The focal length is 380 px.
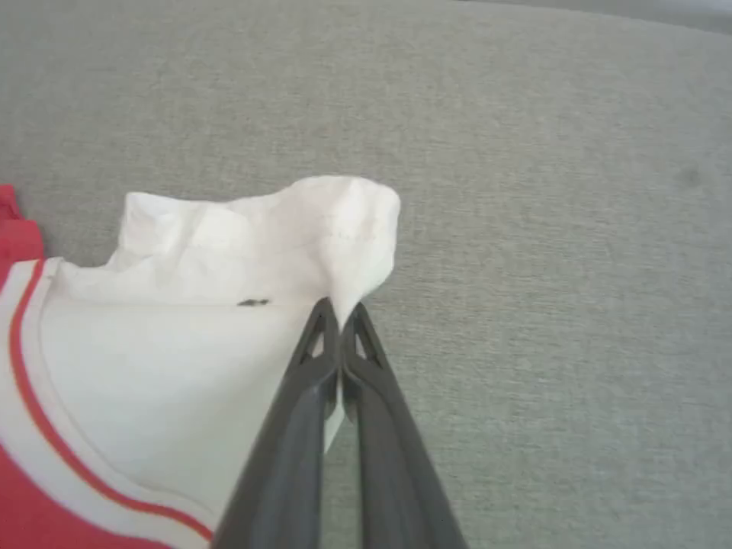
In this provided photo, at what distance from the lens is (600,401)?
155 mm

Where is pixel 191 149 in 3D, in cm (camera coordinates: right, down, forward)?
(-7.9, -5.7, 16.3)

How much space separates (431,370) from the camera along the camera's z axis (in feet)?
0.482

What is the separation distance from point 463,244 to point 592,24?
18.1 cm

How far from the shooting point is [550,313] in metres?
0.162

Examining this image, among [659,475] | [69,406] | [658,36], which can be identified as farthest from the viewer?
[658,36]

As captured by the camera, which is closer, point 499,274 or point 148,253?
point 148,253

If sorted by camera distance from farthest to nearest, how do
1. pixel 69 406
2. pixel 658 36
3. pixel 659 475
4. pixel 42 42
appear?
pixel 658 36 → pixel 42 42 → pixel 659 475 → pixel 69 406

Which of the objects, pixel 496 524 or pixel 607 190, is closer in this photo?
pixel 496 524

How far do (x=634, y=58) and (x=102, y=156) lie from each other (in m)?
0.291

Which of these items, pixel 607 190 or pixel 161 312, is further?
pixel 607 190

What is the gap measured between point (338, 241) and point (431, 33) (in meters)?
0.157

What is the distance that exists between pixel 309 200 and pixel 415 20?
0.151m

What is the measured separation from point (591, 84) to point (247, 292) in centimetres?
21.1

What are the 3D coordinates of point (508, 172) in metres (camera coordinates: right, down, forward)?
(0.066, -0.047, 0.181)

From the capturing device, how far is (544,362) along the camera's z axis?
156 mm

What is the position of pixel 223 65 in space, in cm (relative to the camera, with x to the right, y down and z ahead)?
(-7.2, -10.7, 18.2)

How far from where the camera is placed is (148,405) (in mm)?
122

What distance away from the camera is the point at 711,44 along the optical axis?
0.246 metres

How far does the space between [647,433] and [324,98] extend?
200 mm

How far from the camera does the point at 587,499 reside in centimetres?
14.4

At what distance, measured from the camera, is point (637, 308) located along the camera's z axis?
17.0 cm

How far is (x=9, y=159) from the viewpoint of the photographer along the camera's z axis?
0.149m
